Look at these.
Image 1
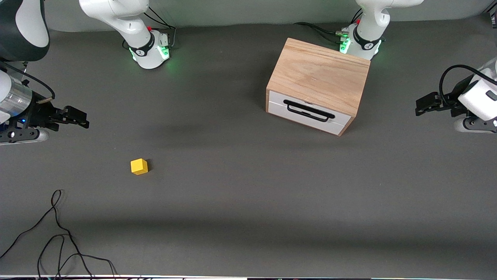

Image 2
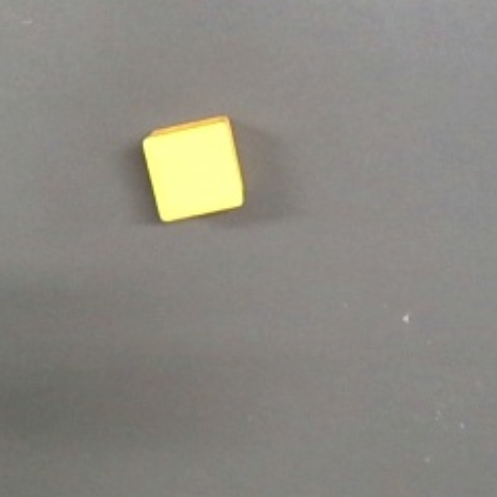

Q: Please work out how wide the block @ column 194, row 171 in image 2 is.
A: 5.5cm
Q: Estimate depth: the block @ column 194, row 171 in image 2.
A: 47.4cm
